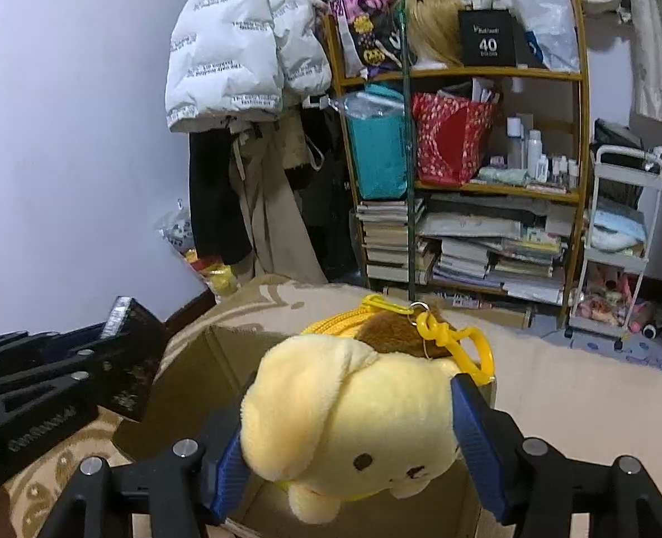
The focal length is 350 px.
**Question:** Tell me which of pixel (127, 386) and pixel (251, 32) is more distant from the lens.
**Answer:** pixel (251, 32)

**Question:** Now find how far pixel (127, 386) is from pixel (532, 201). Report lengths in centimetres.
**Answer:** around 99.9 centimeters

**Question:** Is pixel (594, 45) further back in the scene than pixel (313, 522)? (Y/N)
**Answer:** Y

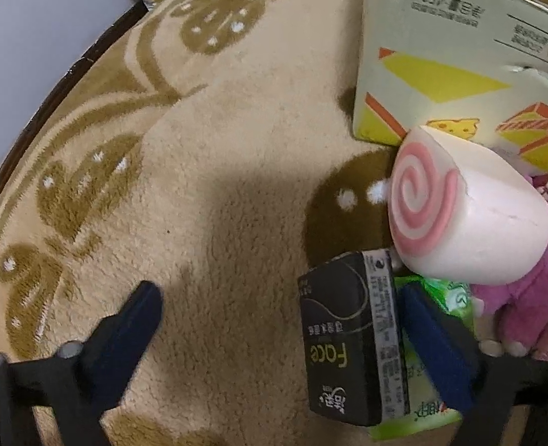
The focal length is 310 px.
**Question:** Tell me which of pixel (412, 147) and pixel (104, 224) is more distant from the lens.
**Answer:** pixel (104, 224)

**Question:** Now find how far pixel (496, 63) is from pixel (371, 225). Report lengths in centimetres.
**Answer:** around 10.1 centimeters

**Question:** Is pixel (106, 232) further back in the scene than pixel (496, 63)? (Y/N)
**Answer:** Y

